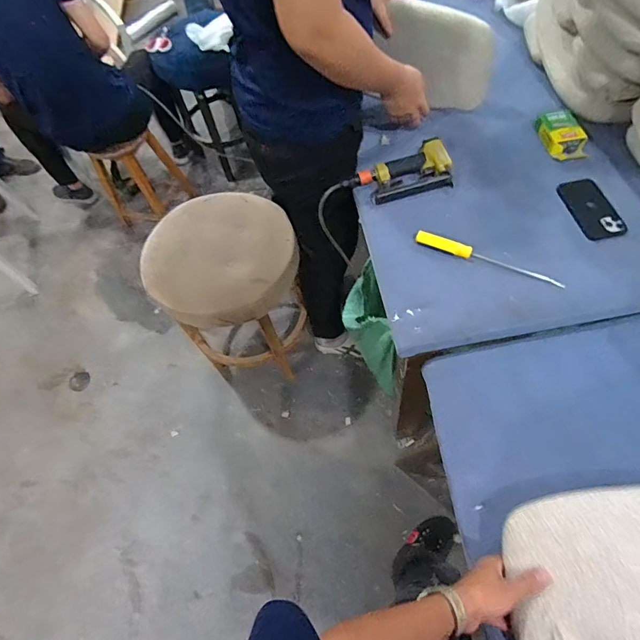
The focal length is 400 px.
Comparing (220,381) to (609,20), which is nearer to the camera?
(609,20)

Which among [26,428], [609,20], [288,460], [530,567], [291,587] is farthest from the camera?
[26,428]

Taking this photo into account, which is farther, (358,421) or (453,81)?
(358,421)

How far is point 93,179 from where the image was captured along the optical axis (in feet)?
7.268

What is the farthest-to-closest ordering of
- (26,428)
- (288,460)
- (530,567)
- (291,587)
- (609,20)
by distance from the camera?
(26,428) → (288,460) → (291,587) → (609,20) → (530,567)

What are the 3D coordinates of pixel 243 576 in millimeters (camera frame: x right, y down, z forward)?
(-245, 830, 1240)

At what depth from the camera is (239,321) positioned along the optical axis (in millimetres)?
1127

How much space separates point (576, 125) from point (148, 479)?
1.684 meters

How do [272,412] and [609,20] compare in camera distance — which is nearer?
[609,20]

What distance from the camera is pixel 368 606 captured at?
113.7cm

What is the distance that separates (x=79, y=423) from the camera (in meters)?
1.594

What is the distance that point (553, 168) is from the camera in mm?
937

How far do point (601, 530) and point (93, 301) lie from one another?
1987mm

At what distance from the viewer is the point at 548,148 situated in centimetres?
95.0

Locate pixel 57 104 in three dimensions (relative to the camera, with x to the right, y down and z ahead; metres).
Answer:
(-1.002, -0.819, 1.633)

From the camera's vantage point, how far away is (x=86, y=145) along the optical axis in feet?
5.755

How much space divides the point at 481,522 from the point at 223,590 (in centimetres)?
100.4

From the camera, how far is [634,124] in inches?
32.56

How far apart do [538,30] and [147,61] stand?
1.619m

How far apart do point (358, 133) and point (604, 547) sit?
943mm

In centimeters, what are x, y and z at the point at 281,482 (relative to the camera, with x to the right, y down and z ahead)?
(-13.5, 58.5, 139.2)

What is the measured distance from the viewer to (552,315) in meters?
0.727

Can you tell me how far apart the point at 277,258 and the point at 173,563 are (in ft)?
3.467
